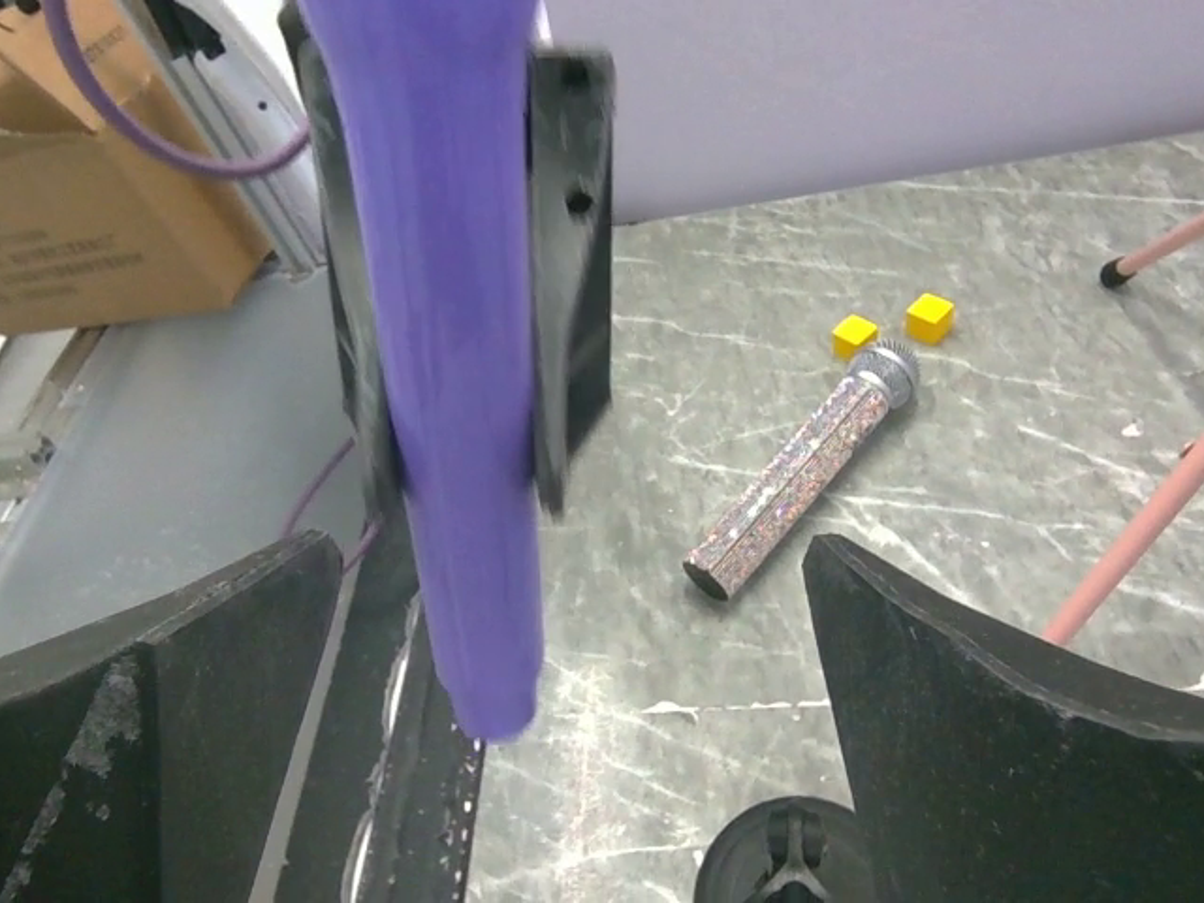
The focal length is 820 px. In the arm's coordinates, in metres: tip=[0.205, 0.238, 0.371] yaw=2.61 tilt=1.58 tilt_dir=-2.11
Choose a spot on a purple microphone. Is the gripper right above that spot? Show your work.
Purple microphone: at (443, 377)
Where the gripper would land: below the image
Gap right in the image ≈ -0.024 m
Gap up in the image ≈ 0.039 m
Image right, in the arm's axes = (cos(yaw), sin(yaw)) = (cos(2.61), sin(2.61)) = (-0.862, 0.507)
Image up, in the arm's axes = (-sin(yaw), cos(yaw)) = (-0.507, -0.862)
Move = gap right · image right + gap up · image up = -0.024 · (-0.862, 0.507) + 0.039 · (-0.507, -0.862) = (0.001, -0.046) m
New position = tip + move = (0.205, 0.238) + (0.001, -0.046) = (0.206, 0.192) m
Distance to move = √(0.001² + (-0.046)²) = 0.046 m
Lined up (within 0.02 m)? 0.046 ≥ 0.02, so no
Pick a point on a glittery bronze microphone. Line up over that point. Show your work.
Glittery bronze microphone: at (802, 488)
Where the gripper would land: below the image
Gap right in the image ≈ 0.067 m
Gap up in the image ≈ 0.253 m
Image right, in the arm's axes = (cos(yaw), sin(yaw)) = (cos(2.61), sin(2.61)) = (-0.862, 0.507)
Image up, in the arm's axes = (-sin(yaw), cos(yaw)) = (-0.507, -0.862)
Move = gap right · image right + gap up · image up = 0.067 · (-0.862, 0.507) + 0.253 · (-0.507, -0.862) = (-0.186, -0.184) m
New position = tip + move = (0.205, 0.238) + (-0.186, -0.184) = (0.019, 0.054) m
Distance to move = √((-0.186)² + (-0.184)²) = 0.262 m
Lined up to begin with (within 0.02 m)? 0.262 ≥ 0.02, so no
